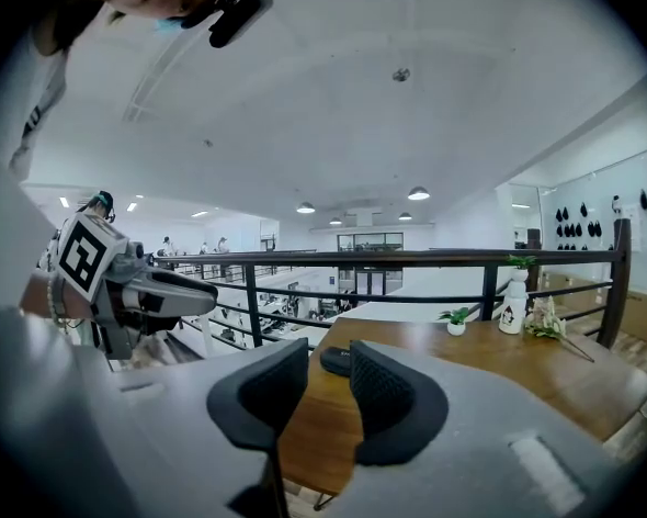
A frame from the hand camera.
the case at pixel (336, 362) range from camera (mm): 344
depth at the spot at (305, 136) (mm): 2798
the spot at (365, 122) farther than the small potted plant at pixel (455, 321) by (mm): 2042
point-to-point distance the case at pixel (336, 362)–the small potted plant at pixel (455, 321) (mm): 422
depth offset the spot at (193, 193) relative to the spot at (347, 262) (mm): 2195
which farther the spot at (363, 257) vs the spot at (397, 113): spot at (397, 113)
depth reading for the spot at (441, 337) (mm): 450
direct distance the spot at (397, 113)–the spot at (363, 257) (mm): 3110
